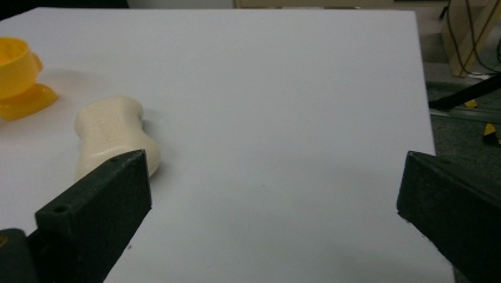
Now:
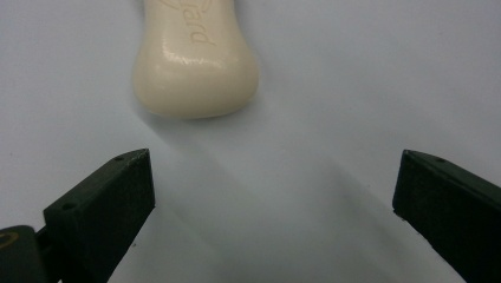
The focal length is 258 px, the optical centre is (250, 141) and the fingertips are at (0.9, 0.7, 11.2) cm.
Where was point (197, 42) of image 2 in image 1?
[110, 141]
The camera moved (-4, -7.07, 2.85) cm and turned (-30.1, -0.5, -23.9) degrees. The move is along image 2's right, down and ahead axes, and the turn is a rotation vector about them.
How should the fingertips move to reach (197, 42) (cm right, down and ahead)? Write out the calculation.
Same point in image 1: (110, 141)
Lens distortion: small
Corrected for the turn = (110, 141) rotated by (30.1, 0.5, 23.9) degrees = (128, -80)
Disparity in y = -80 - 42 = -122 px
Pixels from centre = -80 - 141 = -221 px
Depth = (focal length * move down - pixels from centre * move ahead) / disparity = (258 * (-7.07) - (-221) * 2.85) / (-122) = (-1824.06 - (-629.85)) / (-122) = -1194.21 / (-122) = 9.8 cm
Right of the camera = (x - centre x) * depth / focal length = (197 - 250) * 9.8 / 258 = -2.0 cm
Down from the camera = (y - centre y) * depth / focal length = (42 - 141) * 9.8 / 258 = -3.8 cm
Offset = (right, down, depth) - fingertips = (-2.0, -3.8, 9.8) - (0.9, 0.7, 11.2) = (-2.9, -4.5, -1.4) cm
Between the fingers? no
